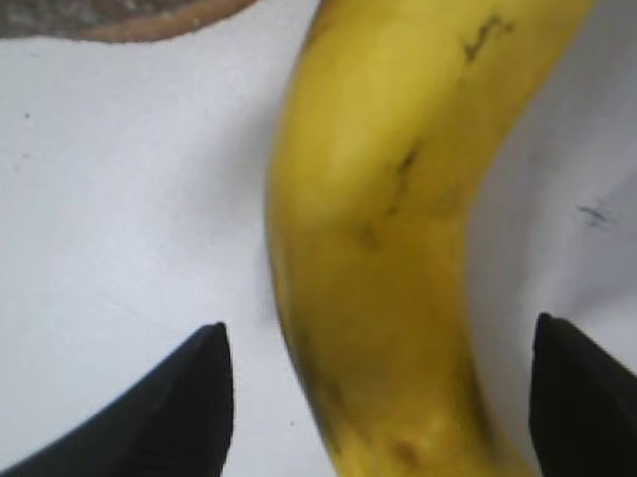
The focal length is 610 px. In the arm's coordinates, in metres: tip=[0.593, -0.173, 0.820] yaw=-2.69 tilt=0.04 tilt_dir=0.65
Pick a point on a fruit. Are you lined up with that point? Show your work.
Fruit: at (396, 271)
Spot straight below the gripper: (379, 363)
Error right in the image ~ 0.003 m
Error up in the image ~ 0.029 m
Image right, in the arm's axes = (cos(yaw), sin(yaw)) = (cos(-2.69), sin(-2.69)) = (-0.900, -0.436)
Image up, in the arm's axes = (-sin(yaw), cos(yaw)) = (0.436, -0.900)
Move = error right * image right + error up * image up = 0.003 * (-0.900, -0.436) + 0.029 * (0.436, -0.900) = (0.010, -0.027) m
New position = tip + move = (0.593, -0.173) + (0.010, -0.027) = (0.603, -0.200) m
Length of the move = sqrt(0.010**2 + (-0.027)**2) = 0.029 m
Lined up (within 0.02 m)? 0.029 >= 0.02, so no
